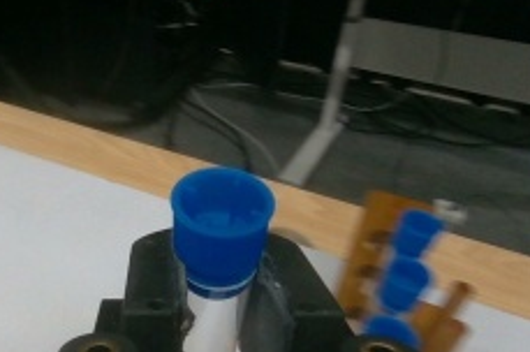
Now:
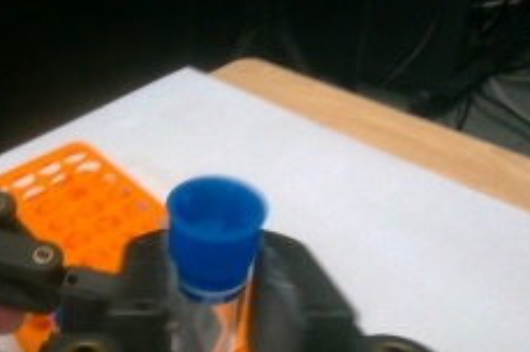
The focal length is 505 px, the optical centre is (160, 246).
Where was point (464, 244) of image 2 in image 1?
[44, 209]
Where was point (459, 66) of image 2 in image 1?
[160, 78]
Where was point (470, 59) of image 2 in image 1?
[169, 72]
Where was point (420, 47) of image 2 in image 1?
[120, 63]
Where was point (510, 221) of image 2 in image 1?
[84, 185]
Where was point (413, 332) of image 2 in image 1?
out of view
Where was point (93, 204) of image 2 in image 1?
out of view
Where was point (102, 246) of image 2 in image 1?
out of view
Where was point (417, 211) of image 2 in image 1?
[13, 189]
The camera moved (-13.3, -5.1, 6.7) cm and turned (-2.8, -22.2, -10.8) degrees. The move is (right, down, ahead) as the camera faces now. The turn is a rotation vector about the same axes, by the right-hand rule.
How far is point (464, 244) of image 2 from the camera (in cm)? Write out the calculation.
Match in image 1: (44, 209)
Lens distortion: small
Corrected for the turn = (44, 209) rotated by (2.8, 22.2, 10.8) degrees = (253, 182)
Shift in x = 253 - 464 = -211 px
Pixels from centre = 253 - 160 = 93 px
Depth = (focal length · move right - pixels from centre · move ahead) / shift = (505 · (-13.3) - 93 · 6.7) / (-211) = (-6716.5 - 623.1) / (-211) = -7339.6 / (-211) = 34.8 cm
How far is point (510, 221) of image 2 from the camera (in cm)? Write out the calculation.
Match in image 1: (84, 185)
Lens distortion: small
Corrected for the turn = (84, 185) rotated by (2.8, 22.2, 10.8) degrees = (297, 163)
Shift in x = 297 - 510 = -213 px
Pixels from centre = 297 - 160 = 137 px
Depth = (focal length · move right - pixels from centre · move ahead) / shift = (505 · (-13.3) - 137 · 6.7) / (-213) = (-6716.5 - 917.9) / (-213) = -7634.4 / (-213) = 35.8 cm
